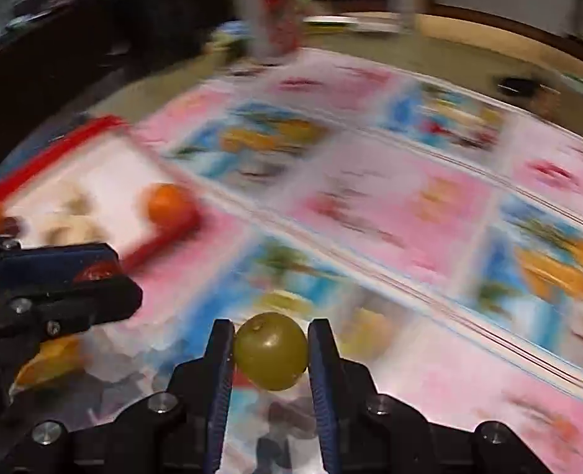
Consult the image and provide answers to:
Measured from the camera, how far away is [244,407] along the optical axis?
0.20 m

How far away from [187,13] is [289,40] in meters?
0.22

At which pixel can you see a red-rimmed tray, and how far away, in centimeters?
[99, 175], 34.8 centimeters

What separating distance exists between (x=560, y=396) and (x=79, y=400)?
30.6cm

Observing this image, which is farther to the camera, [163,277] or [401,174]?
[401,174]

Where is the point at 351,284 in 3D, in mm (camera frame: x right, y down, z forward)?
(39, 31, 249)

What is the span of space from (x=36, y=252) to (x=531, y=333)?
0.910 feet

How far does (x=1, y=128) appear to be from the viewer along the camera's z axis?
0.99m

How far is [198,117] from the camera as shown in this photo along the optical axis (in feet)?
1.33

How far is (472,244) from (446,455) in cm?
22.1

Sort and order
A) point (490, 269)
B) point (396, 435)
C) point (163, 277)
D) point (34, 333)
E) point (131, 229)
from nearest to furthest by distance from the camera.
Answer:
point (396, 435) < point (34, 333) < point (490, 269) < point (163, 277) < point (131, 229)

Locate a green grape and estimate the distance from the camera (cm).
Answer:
(271,352), 10.5 cm

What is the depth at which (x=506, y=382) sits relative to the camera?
191mm

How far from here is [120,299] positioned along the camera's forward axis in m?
0.13

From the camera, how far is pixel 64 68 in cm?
106.4

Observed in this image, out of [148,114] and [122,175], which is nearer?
[122,175]

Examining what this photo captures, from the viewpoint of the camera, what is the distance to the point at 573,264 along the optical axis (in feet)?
0.77

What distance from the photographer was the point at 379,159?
32.7 cm

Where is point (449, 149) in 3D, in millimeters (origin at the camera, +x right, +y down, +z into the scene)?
(149, -81, 330)
